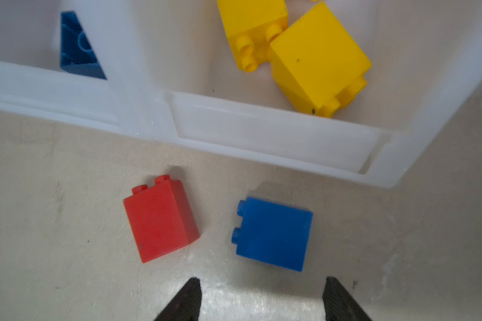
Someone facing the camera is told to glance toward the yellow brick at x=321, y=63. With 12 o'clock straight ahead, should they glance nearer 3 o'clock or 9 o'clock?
9 o'clock
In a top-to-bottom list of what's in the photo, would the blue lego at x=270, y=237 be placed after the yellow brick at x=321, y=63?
yes
